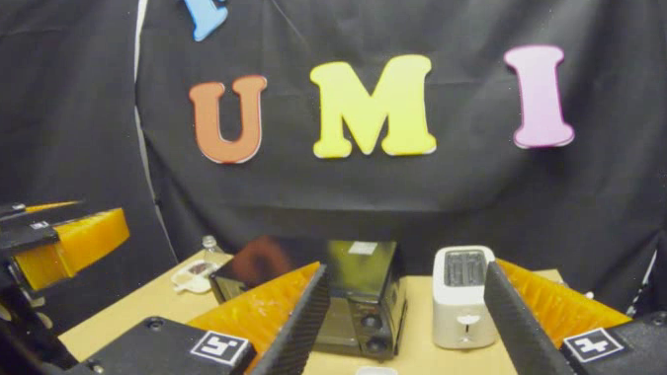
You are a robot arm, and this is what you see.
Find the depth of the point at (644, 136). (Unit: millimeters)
approx. 521 millimeters

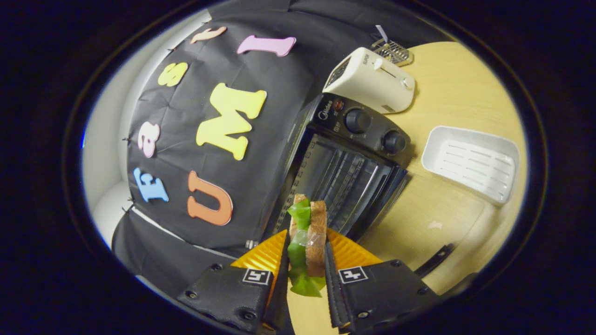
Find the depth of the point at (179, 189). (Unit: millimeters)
approx. 655 millimeters

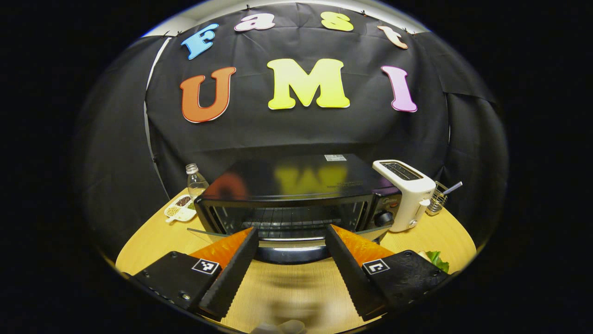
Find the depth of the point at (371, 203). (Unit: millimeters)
approx. 193 millimeters

